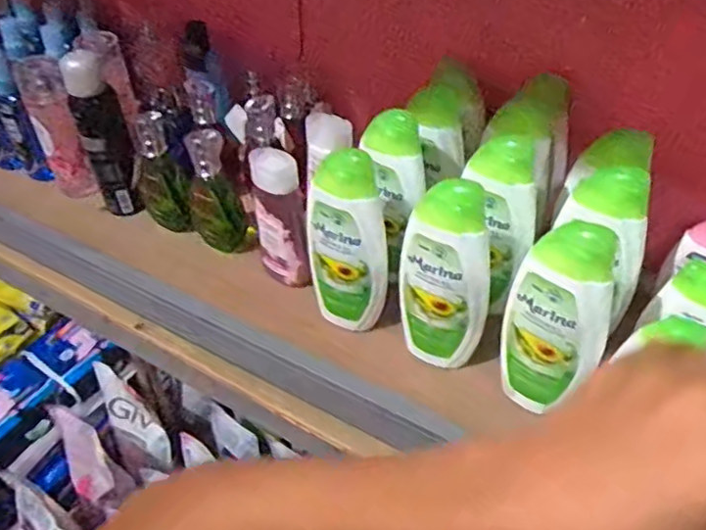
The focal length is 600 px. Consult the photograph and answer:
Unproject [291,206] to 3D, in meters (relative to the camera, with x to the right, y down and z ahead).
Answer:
(-0.051, -0.050, 0.501)

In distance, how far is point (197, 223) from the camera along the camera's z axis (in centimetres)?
59.7

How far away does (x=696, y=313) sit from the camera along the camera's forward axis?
1.339 ft

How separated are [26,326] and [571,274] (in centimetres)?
79.1

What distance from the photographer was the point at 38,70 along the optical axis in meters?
0.590

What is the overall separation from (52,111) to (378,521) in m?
0.510

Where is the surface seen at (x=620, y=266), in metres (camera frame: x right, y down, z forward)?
(0.193, 0.000, 0.429)

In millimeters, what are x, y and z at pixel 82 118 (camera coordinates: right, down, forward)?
(-251, -139, 561)

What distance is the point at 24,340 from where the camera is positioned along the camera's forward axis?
87.0 cm

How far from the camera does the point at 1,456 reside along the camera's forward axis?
30.51 inches

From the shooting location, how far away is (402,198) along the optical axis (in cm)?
48.5

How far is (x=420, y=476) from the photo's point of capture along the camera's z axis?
279mm

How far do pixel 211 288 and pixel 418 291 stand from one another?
24.7 cm

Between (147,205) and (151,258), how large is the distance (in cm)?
7.2

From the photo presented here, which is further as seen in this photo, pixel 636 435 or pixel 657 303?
pixel 657 303

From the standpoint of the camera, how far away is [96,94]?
555 millimetres

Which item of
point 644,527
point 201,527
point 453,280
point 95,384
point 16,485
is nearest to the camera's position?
point 644,527

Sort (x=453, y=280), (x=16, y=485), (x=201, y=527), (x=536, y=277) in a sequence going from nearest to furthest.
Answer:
1. (x=201, y=527)
2. (x=536, y=277)
3. (x=453, y=280)
4. (x=16, y=485)

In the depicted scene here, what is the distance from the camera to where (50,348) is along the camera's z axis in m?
0.855

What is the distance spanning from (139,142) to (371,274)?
0.816 feet

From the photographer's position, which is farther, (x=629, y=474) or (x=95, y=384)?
(x=95, y=384)

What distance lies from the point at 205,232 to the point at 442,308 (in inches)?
10.48

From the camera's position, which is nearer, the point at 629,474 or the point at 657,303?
the point at 629,474
